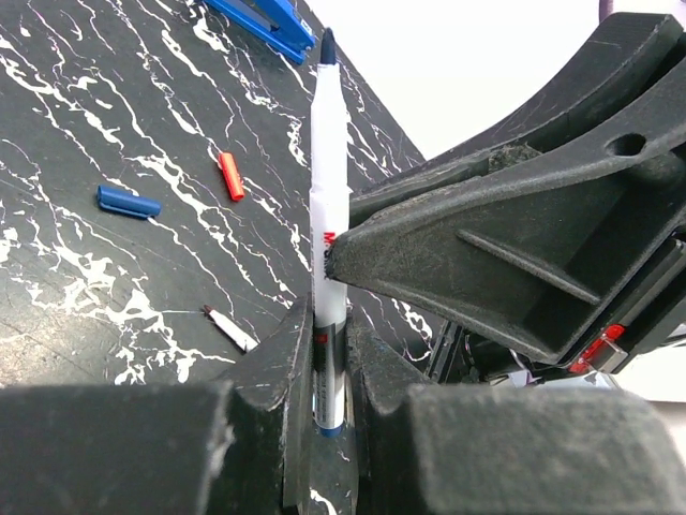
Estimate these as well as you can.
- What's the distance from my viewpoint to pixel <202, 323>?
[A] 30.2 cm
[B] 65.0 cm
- A
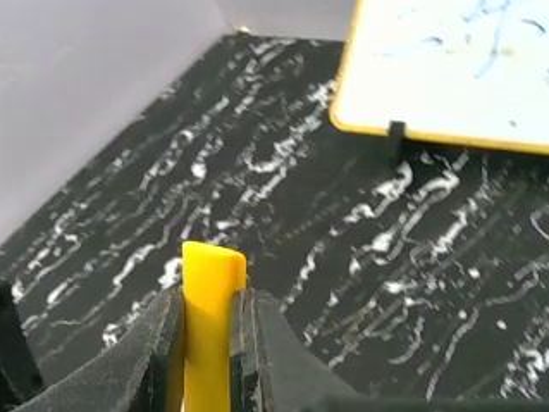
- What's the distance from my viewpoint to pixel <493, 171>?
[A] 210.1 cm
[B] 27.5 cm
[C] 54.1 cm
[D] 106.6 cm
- C
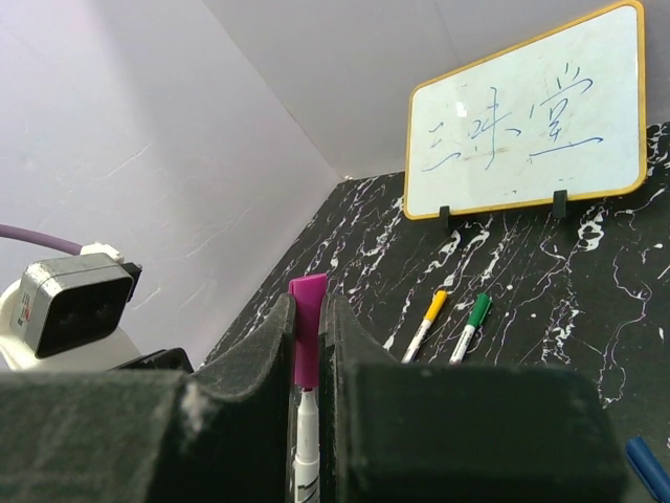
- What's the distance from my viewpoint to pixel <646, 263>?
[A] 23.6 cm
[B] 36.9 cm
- B
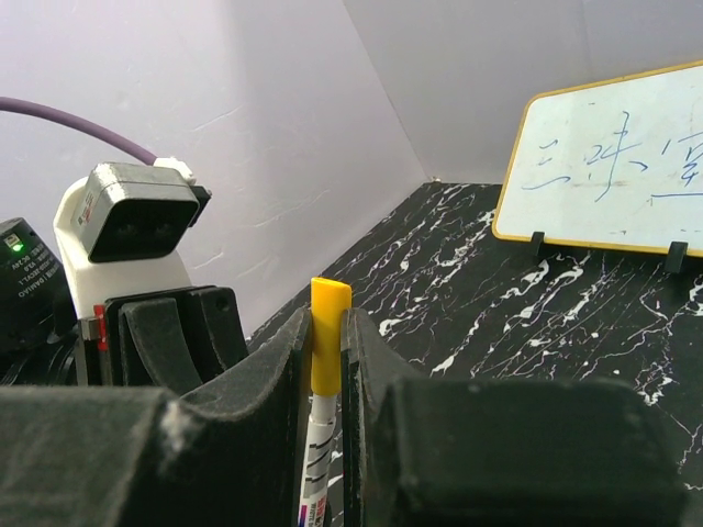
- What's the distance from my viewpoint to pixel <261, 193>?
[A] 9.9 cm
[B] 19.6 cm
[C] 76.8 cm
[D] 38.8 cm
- C
